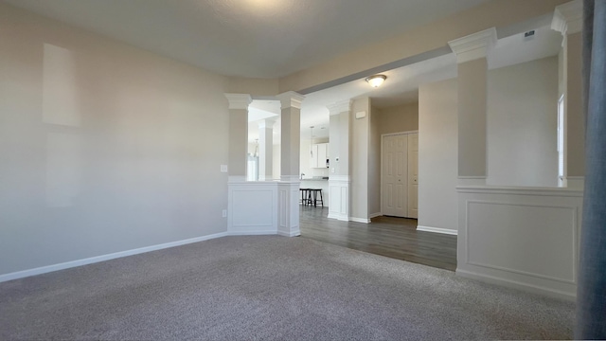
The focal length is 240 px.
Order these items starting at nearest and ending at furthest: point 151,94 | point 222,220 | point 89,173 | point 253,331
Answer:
point 253,331
point 89,173
point 151,94
point 222,220

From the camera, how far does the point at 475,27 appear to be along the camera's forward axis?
95.4 inches

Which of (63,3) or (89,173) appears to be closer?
(63,3)

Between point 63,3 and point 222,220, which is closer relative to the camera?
point 63,3

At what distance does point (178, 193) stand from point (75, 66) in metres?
1.91

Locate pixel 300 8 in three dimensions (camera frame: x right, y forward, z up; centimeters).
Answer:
(-2, 243, 165)

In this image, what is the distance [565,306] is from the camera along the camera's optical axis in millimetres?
1888

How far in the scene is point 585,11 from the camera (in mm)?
1005

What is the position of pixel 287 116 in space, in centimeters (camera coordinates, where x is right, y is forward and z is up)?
(-28, 427, 97)

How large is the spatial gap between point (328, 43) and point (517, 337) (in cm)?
330

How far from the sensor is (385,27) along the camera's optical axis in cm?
277

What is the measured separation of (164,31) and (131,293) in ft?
9.33

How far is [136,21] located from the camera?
8.74 ft

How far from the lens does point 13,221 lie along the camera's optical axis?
7.80 ft

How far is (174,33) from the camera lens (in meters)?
2.90

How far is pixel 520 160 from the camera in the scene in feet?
12.3

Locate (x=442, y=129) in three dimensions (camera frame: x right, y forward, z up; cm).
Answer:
(262, 447, 77)

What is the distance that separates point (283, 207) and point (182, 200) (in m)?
1.62

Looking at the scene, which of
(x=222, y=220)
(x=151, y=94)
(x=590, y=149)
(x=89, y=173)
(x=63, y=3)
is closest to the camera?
(x=590, y=149)

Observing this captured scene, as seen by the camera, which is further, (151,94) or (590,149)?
(151,94)

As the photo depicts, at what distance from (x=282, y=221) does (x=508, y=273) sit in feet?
9.98

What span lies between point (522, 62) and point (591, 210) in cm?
418

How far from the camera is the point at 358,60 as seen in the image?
327 cm
